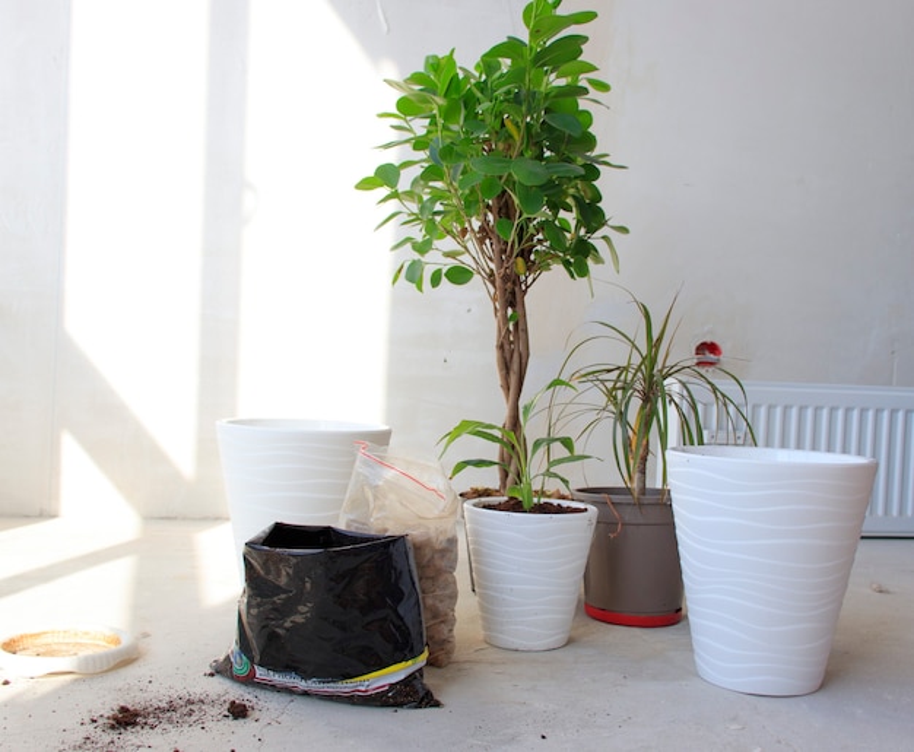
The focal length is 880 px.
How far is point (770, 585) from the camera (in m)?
1.242
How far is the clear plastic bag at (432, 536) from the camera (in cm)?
136.7
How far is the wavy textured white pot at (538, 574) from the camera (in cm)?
145.4
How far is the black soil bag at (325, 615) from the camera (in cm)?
116.3
